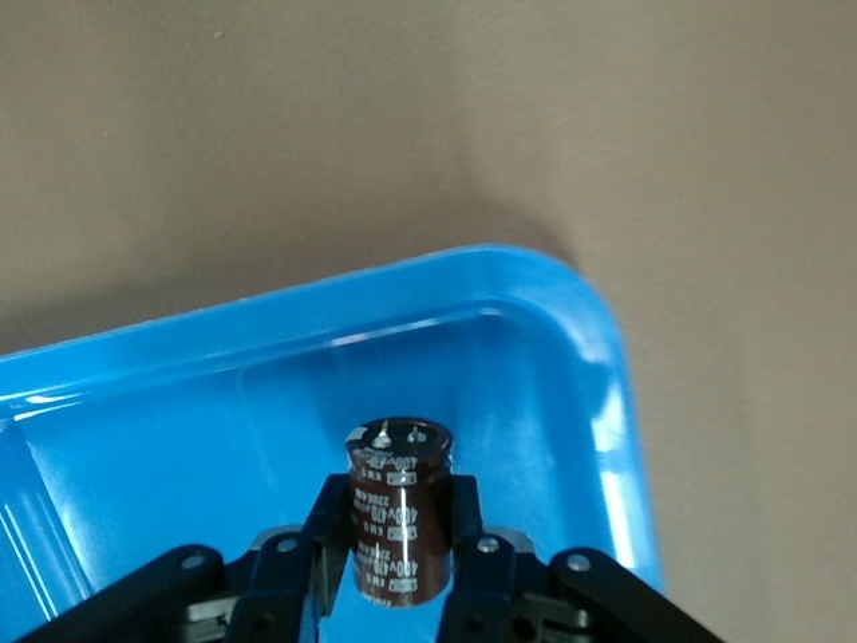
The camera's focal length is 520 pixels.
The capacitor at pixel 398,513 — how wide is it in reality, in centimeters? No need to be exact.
3

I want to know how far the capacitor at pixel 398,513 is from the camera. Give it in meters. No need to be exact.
0.13

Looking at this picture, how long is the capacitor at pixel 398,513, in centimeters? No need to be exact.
5

